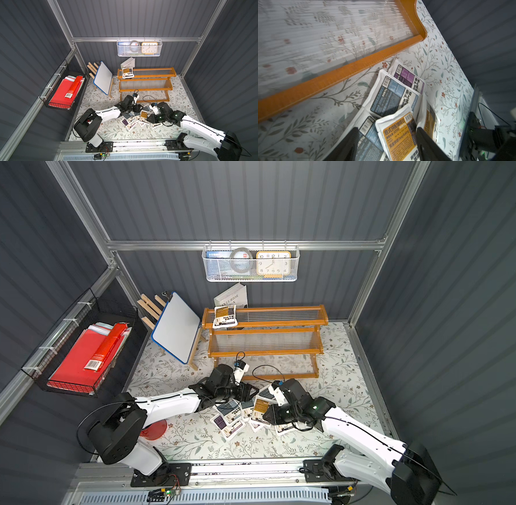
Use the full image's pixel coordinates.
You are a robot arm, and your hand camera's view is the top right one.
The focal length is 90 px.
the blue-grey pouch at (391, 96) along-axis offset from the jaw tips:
3.9 in
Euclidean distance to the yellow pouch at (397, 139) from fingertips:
3.4 in
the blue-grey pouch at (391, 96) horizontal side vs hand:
right
